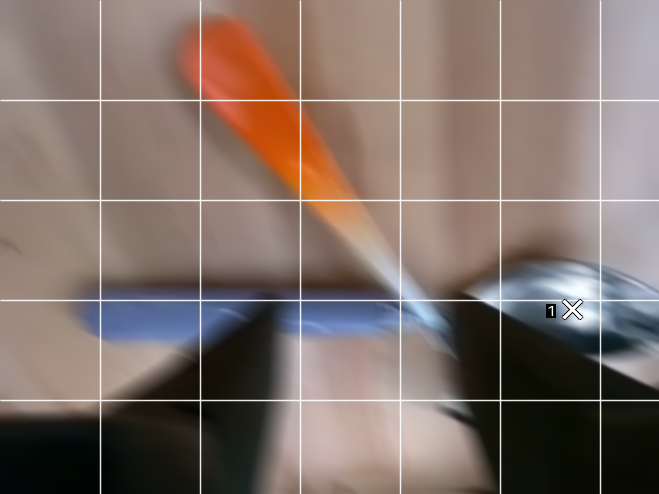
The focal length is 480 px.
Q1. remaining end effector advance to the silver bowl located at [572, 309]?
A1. 4 cm forward.

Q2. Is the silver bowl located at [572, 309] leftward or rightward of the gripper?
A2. Confirmed: right.

